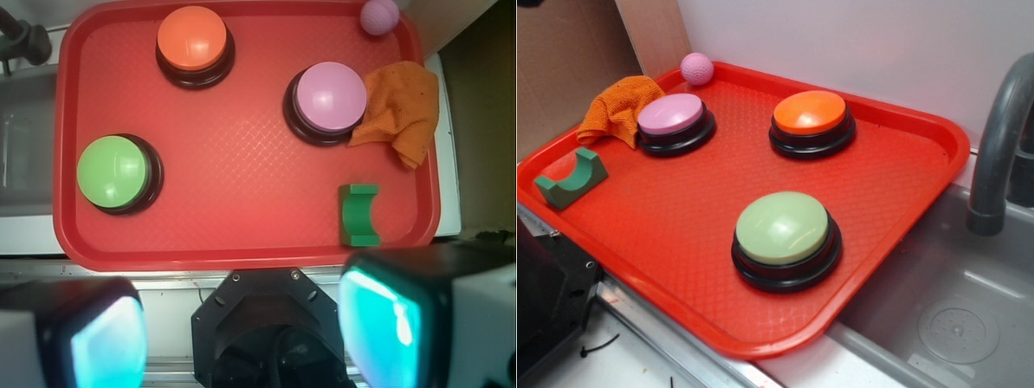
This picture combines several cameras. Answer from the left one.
<question>How about the pink button at pixel (329, 96), does it exceed 4.3 inches across? Reply YES or NO.</question>
<answer>NO.</answer>
